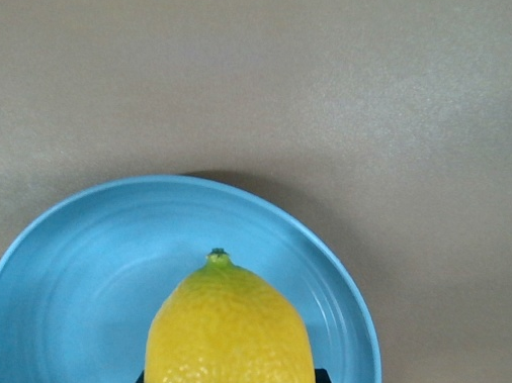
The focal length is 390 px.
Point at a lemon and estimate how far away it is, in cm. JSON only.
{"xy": [231, 373], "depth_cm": 10.9}
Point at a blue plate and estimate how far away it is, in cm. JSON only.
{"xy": [78, 289], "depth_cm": 20.3}
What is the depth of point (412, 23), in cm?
17.4
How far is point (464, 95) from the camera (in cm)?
17.9
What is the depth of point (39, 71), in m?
0.191
